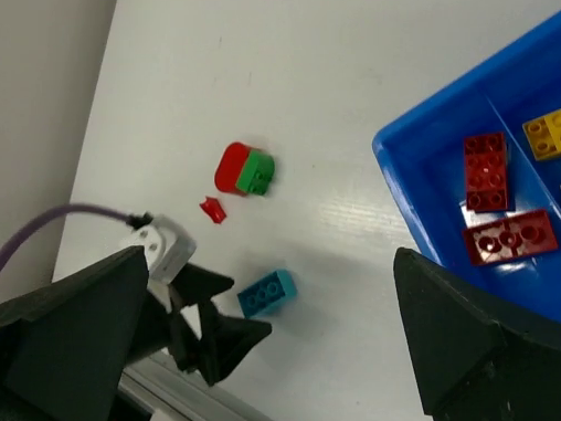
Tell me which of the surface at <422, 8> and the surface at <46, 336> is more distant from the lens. the surface at <422, 8>
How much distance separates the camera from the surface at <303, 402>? 45.3 centimeters
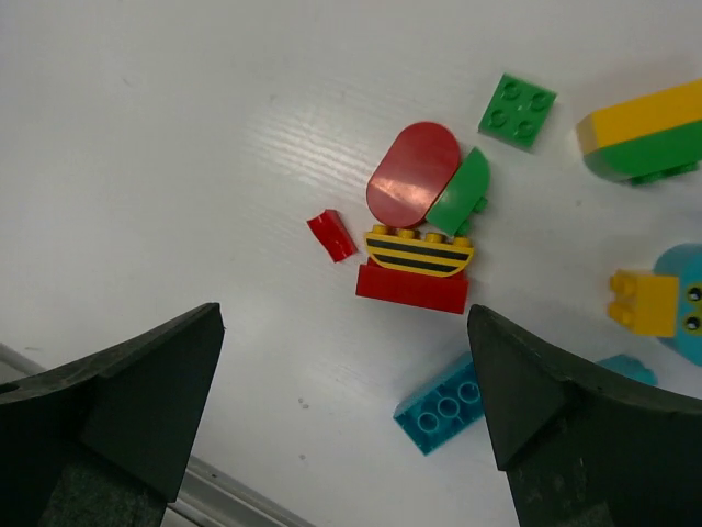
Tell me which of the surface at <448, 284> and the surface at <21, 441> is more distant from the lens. the surface at <448, 284>
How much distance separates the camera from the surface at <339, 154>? 28.1 centimeters
